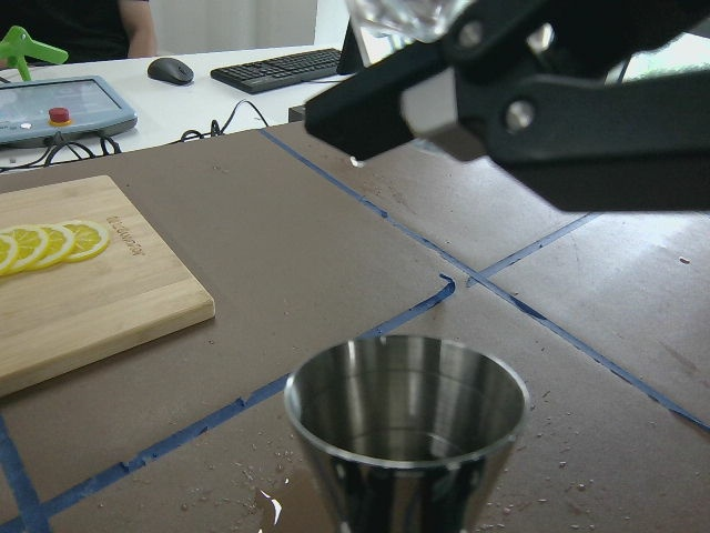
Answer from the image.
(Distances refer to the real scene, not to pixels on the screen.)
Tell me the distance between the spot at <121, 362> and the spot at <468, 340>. Looks like 26.9 cm.
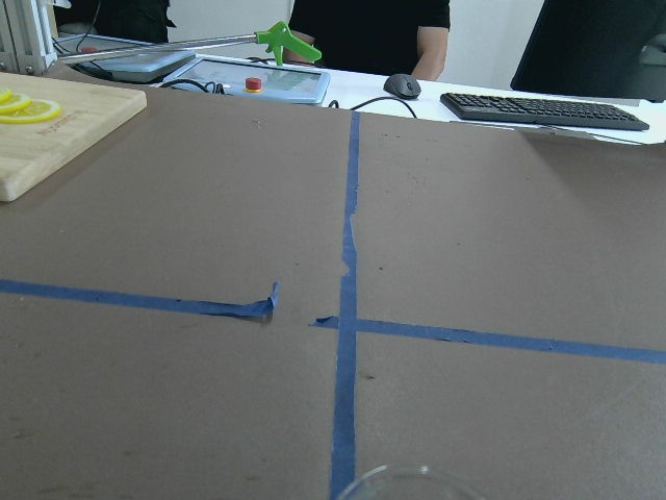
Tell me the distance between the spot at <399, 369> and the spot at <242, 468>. Looks like 9.1 cm.
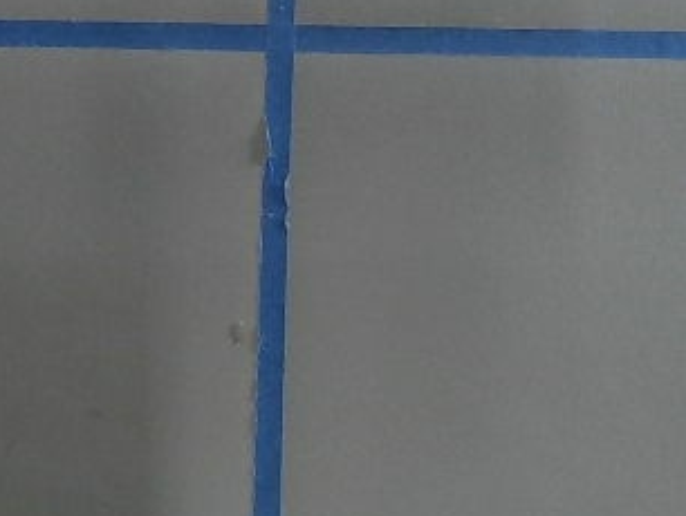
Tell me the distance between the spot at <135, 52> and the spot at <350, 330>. Looks like 12.8 cm.
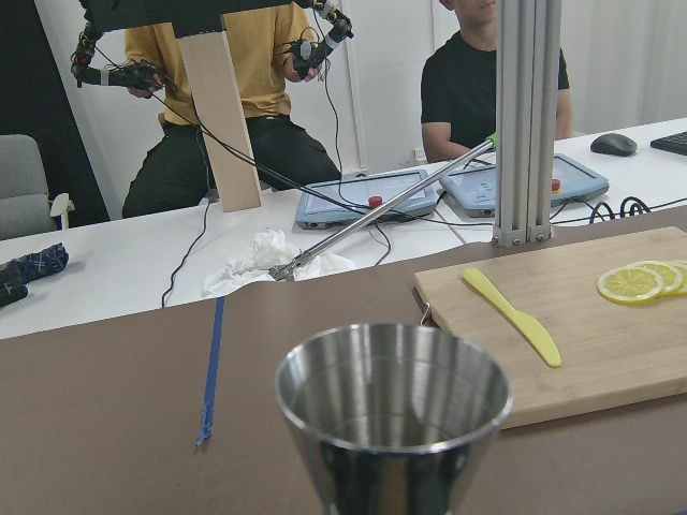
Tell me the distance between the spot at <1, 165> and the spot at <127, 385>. Looks like 192.3 cm.
